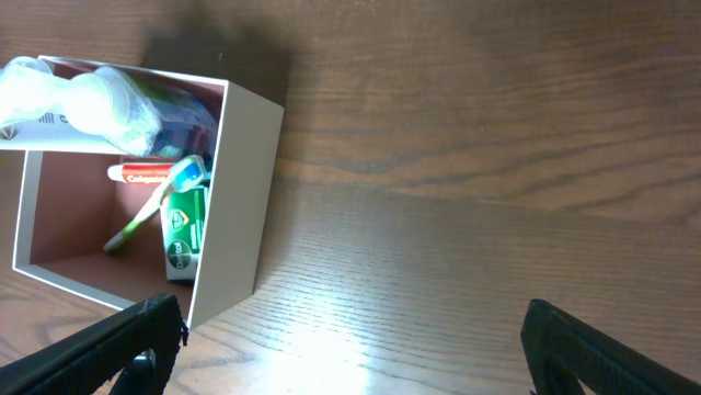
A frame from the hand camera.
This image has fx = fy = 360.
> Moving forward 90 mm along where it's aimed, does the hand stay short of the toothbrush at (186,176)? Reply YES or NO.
YES
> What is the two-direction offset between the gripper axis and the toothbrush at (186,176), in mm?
142 to the left; 42 down
